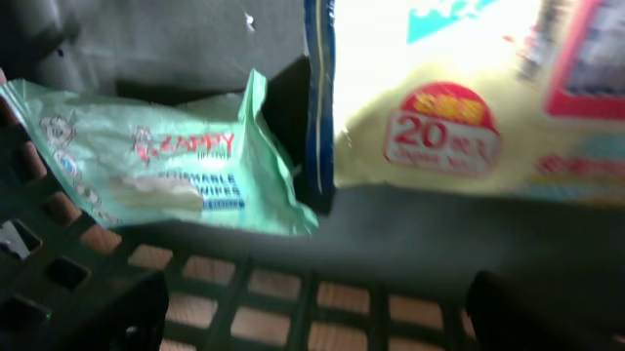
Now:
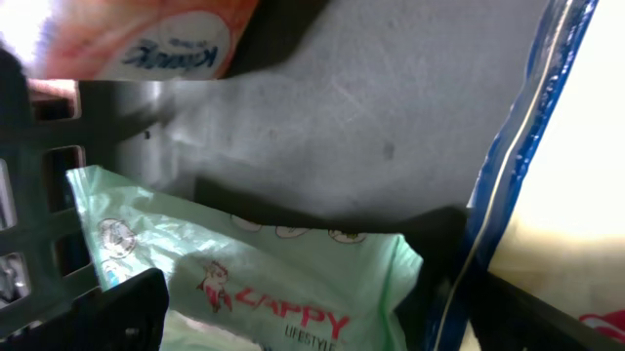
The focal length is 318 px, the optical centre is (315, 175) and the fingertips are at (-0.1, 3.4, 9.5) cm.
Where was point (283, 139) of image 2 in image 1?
[174, 33]
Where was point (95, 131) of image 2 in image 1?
[9, 53]
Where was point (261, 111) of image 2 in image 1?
[150, 12]
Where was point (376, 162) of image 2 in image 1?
[245, 35]
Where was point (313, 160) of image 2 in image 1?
[201, 44]
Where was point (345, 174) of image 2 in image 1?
[226, 50]
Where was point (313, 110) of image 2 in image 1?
[190, 2]
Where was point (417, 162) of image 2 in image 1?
[271, 28]
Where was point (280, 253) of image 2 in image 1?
[188, 112]
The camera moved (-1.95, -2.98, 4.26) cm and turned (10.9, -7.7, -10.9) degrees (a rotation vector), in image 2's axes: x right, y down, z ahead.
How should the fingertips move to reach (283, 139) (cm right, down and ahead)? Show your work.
Same point in image 1: (174, 33)
Lens distortion: small
Corrected for the turn = (174, 33) rotated by (-10.9, 7.7, 10.9) degrees = (250, 87)
Disparity in y = 87 - 139 = -52 px
Pixels from centre = 87 - 175 = -88 px
Depth = (focal length * move down - pixels from centre * move ahead) / disparity = (318 * (-2.98) - (-88) * 4.26) / (-52) = (-947.64 - (-374.88)) / (-52) = -572.76 / (-52) = 11.0 cm
Right of the camera = (x - centre x) * depth / focal length = (283 - 315) * 11.0 / 318 = -1.1 cm
Down from the camera = (y - centre y) * depth / focal length = (139 - 175) * 11.0 / 318 = -1.2 cm
From the fingertips = (right, down, depth) - fingertips = (-1.1, -1.2, 11.0) - (-0.1, 3.4, 9.5) = (-1.0, -4.6, 1.5) cm
Would the fingertips close on that exact spot? no
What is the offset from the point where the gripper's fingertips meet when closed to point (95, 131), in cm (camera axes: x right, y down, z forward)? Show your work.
Same point in image 1: (9, 53)
Lens distortion: small
Corrected for the turn = (9, 53) rotated by (-10.9, 7.7, 10.9) degrees = (115, 84)
Disparity in y = 84 - 131 = -47 px
Pixels from centre = 84 - 175 = -91 px
Depth = (focal length * move down - pixels from centre * move ahead) / disparity = (318 * (-2.98) - (-91) * 4.26) / (-47) = (-947.64 - (-387.66)) / (-47) = -559.98 / (-47) = 11.9 cm
Right of the camera = (x - centre x) * depth / focal length = (95 - 315) * 11.9 / 318 = -8.2 cm
Down from the camera = (y - centre y) * depth / focal length = (131 - 175) * 11.9 / 318 = -1.6 cm
From the fingertips = (right, down, depth) - fingertips = (-8.2, -1.6, 11.9) - (-0.1, 3.4, 9.5) = (-8.1, -5.0, 2.4) cm
Would the fingertips close on that exact spot? no
